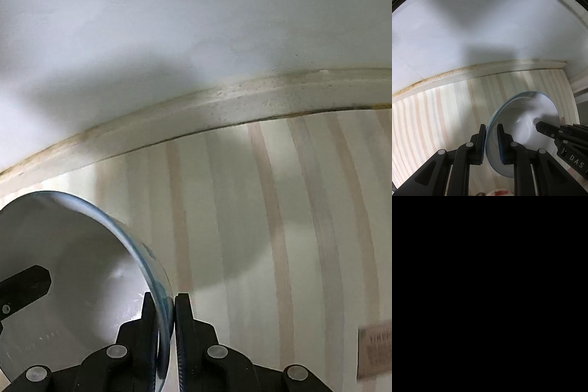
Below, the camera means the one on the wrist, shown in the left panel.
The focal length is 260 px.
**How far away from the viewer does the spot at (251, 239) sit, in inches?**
about 7.4 in

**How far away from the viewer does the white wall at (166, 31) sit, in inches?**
about 5.1 in

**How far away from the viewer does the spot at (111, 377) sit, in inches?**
about 2.3 in

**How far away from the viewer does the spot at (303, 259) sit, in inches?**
about 6.9 in

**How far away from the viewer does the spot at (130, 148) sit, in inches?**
about 9.3 in

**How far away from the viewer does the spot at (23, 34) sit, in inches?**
about 3.9 in

